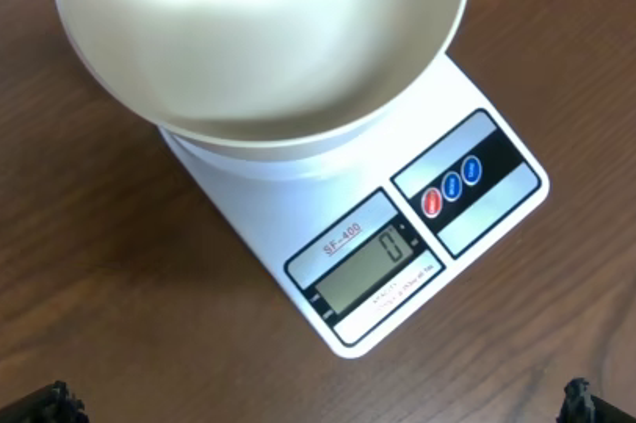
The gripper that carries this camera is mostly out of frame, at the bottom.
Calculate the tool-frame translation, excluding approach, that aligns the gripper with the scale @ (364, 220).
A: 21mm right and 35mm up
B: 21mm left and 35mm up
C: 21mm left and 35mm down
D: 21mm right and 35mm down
D
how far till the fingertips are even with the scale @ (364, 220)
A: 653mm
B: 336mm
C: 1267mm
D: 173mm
D
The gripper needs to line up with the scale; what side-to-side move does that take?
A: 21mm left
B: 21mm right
B
